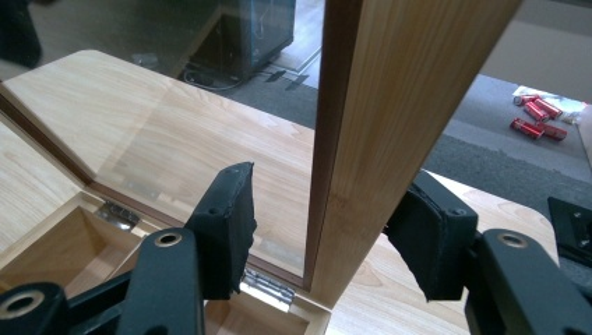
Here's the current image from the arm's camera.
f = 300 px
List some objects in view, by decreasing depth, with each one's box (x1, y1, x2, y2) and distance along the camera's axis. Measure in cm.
- red soda can: [514, 95, 540, 106], 183.5 cm
- red soda can: [524, 102, 549, 121], 176.3 cm
- red soda can: [533, 99, 563, 120], 173.9 cm
- red soda can: [535, 121, 567, 141], 161.1 cm
- red soda can: [510, 117, 543, 140], 160.8 cm
- black metal bracket: [547, 197, 592, 268], 119.1 cm

